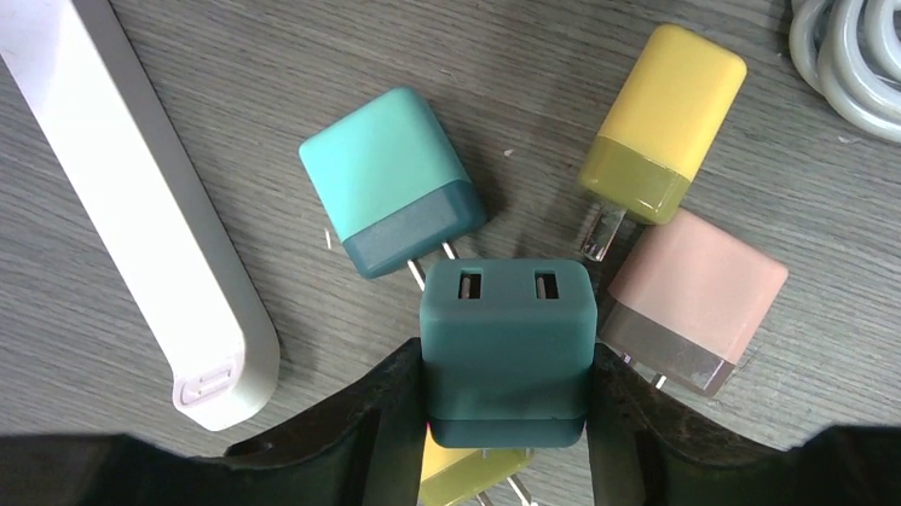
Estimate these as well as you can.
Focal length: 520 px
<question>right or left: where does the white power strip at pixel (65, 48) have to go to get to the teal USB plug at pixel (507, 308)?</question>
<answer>right</answer>
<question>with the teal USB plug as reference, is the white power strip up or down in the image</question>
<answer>up</answer>
